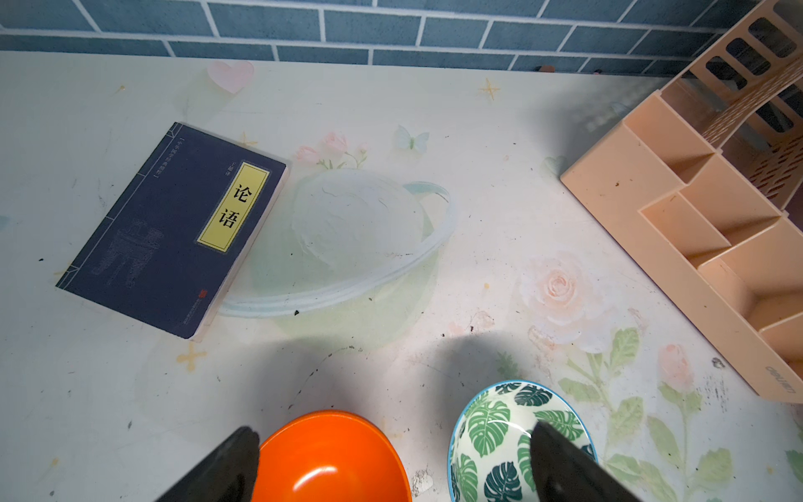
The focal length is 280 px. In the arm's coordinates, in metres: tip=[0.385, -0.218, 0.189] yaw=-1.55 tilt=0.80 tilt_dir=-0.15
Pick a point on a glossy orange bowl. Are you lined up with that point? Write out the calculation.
Glossy orange bowl: pixel (330, 459)
Going straight down, the gripper lands at: (361, 386)
Error right in the picture ~ -0.024 m
Error up in the picture ~ -0.048 m
Picture right, in the arm's axes = (cos(yaw), sin(yaw)) = (cos(-1.55), sin(-1.55)) = (0.021, -1.000)
Picture up, in the arm's axes = (-sin(yaw), cos(yaw)) = (1.000, 0.021)
Move = error right * picture right + error up * picture up = -0.024 * (0.021, -1.000) + (-0.048) * (1.000, 0.021) = (-0.049, 0.023) m
Target = tip + move = (0.385, -0.218) + (-0.049, 0.023) = (0.336, -0.195) m
Distance to move = sqrt((-0.049)**2 + 0.023**2) = 0.054 m
Lined up (within 0.02 m)? 0.054 >= 0.02, so no
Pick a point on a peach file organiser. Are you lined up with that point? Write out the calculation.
Peach file organiser: pixel (687, 182)
Going straight down, the gripper lands at: (361, 386)
Error right in the picture ~ 0.294 m
Error up in the picture ~ 0.169 m
Picture right, in the arm's axes = (cos(yaw), sin(yaw)) = (cos(-1.55), sin(-1.55)) = (0.021, -1.000)
Picture up, in the arm's axes = (-sin(yaw), cos(yaw)) = (1.000, 0.021)
Move = error right * picture right + error up * picture up = 0.294 * (0.021, -1.000) + 0.169 * (1.000, 0.021) = (0.175, -0.290) m
Target = tip + move = (0.385, -0.218) + (0.175, -0.290) = (0.560, -0.508) m
Distance to move = sqrt(0.175**2 + (-0.290)**2) = 0.339 m
Lined up (within 0.02 m)? 0.339 >= 0.02, so no
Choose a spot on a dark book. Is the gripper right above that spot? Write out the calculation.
Dark book: pixel (160, 258)
Going straight down, the gripper lands at: (361, 386)
Error right in the picture ~ -0.187 m
Error up in the picture ~ 0.107 m
Picture right, in the arm's axes = (cos(yaw), sin(yaw)) = (cos(-1.55), sin(-1.55)) = (0.021, -1.000)
Picture up, in the arm's axes = (-sin(yaw), cos(yaw)) = (1.000, 0.021)
Move = error right * picture right + error up * picture up = -0.187 * (0.021, -1.000) + 0.107 * (1.000, 0.021) = (0.103, 0.189) m
Target = tip + move = (0.385, -0.218) + (0.103, 0.189) = (0.488, -0.029) m
Distance to move = sqrt(0.103**2 + 0.189**2) = 0.215 m
Lined up (within 0.02 m)? 0.215 >= 0.02, so no
